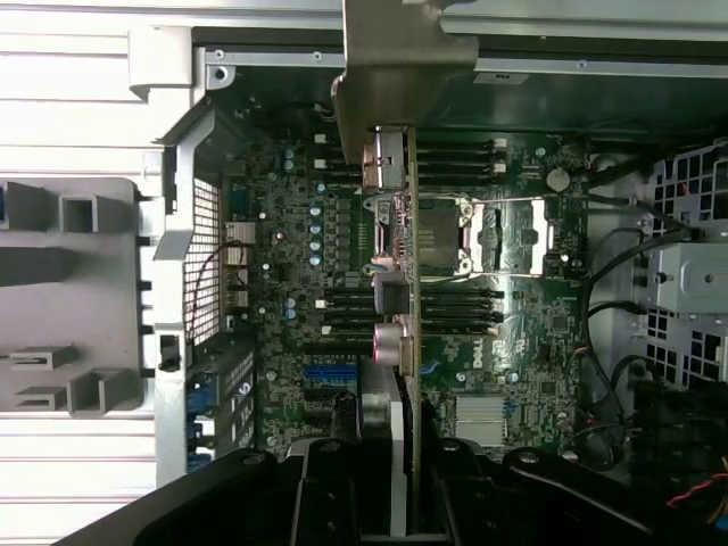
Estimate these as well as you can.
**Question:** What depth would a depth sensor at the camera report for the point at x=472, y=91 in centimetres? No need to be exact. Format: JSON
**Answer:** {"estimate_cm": 29}

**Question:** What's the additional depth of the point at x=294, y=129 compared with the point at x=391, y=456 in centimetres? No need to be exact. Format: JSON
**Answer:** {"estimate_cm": 26}

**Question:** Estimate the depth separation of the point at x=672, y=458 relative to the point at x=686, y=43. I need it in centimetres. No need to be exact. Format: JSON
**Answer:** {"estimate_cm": 9}

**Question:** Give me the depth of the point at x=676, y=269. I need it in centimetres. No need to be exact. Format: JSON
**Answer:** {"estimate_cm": 31}

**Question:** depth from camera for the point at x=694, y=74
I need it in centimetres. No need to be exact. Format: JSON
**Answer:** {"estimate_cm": 23}

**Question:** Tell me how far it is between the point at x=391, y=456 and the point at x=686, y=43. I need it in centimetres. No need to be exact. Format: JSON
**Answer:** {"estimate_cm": 26}

